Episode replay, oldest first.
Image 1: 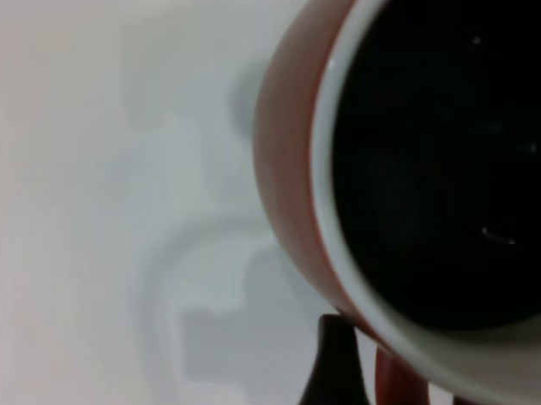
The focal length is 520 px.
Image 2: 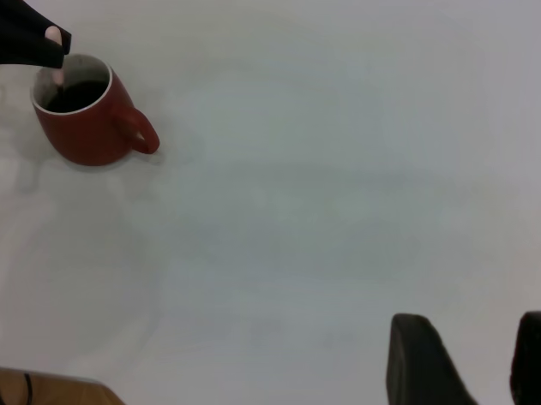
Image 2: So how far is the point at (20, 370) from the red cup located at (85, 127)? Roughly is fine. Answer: About 9 inches.
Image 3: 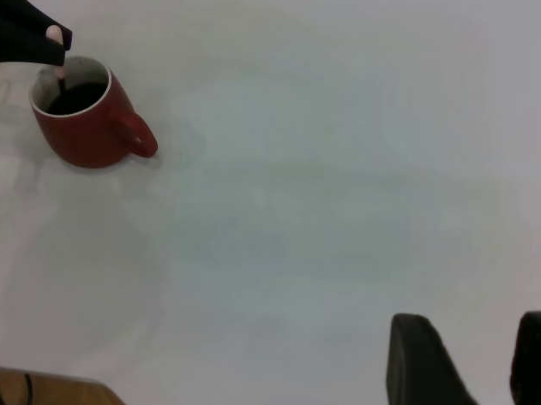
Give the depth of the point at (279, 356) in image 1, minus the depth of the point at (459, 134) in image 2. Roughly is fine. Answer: -16 inches.
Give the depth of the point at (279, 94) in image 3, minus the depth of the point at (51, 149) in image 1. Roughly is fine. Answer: 18 inches.
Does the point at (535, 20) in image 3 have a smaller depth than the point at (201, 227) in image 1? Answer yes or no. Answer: No.
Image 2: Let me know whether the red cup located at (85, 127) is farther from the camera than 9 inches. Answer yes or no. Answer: Yes.
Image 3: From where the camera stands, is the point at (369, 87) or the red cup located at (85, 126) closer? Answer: The red cup located at (85, 126).
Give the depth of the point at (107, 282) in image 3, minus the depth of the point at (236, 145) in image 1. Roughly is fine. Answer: 13 inches.
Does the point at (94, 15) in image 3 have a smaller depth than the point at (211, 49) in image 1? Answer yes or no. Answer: No.
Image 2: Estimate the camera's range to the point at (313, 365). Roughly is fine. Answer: About 18 inches.
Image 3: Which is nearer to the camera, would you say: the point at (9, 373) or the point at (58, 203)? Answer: The point at (9, 373).
